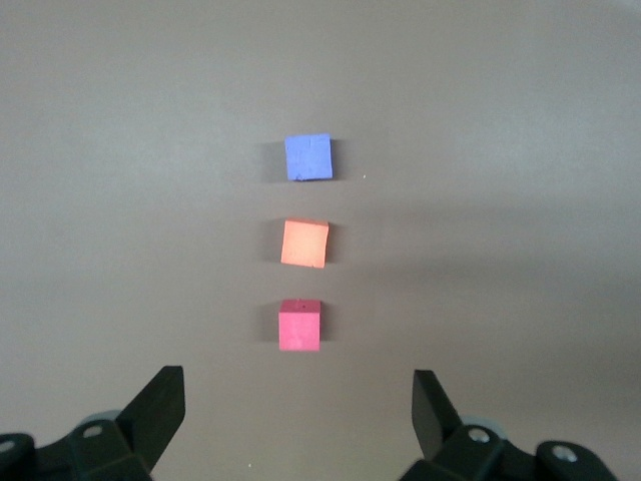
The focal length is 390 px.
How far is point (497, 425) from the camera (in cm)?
66.2
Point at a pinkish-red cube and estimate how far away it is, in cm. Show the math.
Pixel: (298, 315)
Edge pixels: (299, 300), (299, 350)
Apparent size = 350 − 300 = 50 px
Actual size ≈ 7.7 cm
Distance from the camera = focal length × actual size ÷ apparent size = 390 × 7.7 ÷ 50 = 60.1 cm
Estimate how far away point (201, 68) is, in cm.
56.4
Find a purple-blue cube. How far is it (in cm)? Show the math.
Pixel: (307, 152)
Edge pixels: (307, 135), (310, 179)
Apparent size = √((310 − 307)² + (179 − 135)²) = 44 px
Actual size ≈ 5.9 cm
Distance from the camera = focal length × actual size ÷ apparent size = 390 × 5.9 ÷ 44 = 52.3 cm
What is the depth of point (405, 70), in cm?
56.5
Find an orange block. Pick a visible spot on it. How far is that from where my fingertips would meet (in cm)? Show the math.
Where the fingertips would meet: pixel (299, 391), depth ≈ 16.4 cm
Orange block: pixel (305, 234), depth ≈ 54.7 cm
Ahead = object depth − fingertip depth = 54.7 − 16.4 = 38.3 cm
Right of the fingertips ≈ -1.4 cm
Down from the fingertips ≈ -7.6 cm
Total distance = √(ahead² + right² + down²) = √(38.3² + (-1.4)² + (-7.6)²) = 39.1 cm
